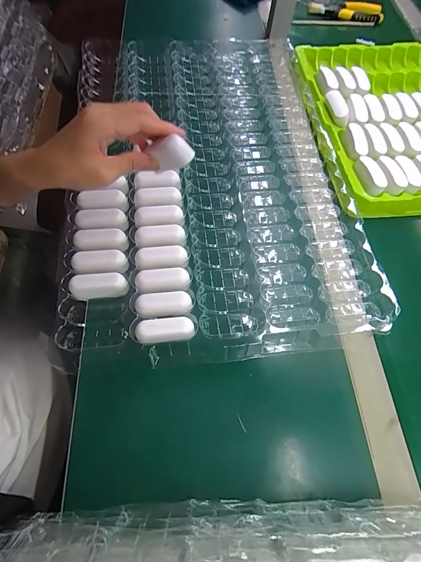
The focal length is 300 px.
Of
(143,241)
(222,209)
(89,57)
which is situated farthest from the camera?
(89,57)

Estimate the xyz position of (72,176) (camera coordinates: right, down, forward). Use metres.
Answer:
(-0.133, -0.100, 0.288)

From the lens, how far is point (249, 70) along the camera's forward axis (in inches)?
22.36

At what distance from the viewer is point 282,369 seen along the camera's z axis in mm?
345

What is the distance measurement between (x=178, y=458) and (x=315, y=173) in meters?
0.431

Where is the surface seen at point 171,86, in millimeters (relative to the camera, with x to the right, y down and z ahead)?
(-70, -346, 532)

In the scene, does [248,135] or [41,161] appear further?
[248,135]

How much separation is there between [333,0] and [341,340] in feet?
2.540

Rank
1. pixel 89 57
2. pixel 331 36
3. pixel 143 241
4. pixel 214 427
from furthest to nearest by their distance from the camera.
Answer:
pixel 331 36, pixel 89 57, pixel 143 241, pixel 214 427

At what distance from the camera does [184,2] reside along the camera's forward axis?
27.95 inches

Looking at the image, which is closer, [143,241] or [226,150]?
[143,241]

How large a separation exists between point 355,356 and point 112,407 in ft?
0.913

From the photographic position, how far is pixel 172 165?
1.007ft

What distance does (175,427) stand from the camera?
321mm

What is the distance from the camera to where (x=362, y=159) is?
0.443 meters

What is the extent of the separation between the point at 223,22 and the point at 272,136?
1.267ft

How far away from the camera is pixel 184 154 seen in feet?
0.970

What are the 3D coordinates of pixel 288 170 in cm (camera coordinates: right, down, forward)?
(11.9, -16.9, 45.8)

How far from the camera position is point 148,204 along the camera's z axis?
39.8 centimetres

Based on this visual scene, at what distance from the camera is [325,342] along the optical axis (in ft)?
1.155

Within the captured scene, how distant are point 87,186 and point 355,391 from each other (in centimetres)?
35.9

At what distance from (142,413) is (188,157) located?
271 mm
